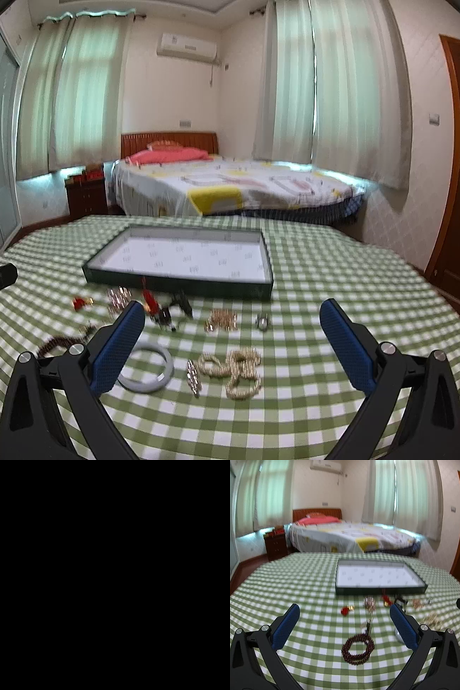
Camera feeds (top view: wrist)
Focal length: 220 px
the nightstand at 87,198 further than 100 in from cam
No.
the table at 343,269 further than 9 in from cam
Yes.
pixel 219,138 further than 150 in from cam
No.
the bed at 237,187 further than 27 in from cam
Yes.
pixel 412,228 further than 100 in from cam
No.
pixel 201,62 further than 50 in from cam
Yes.
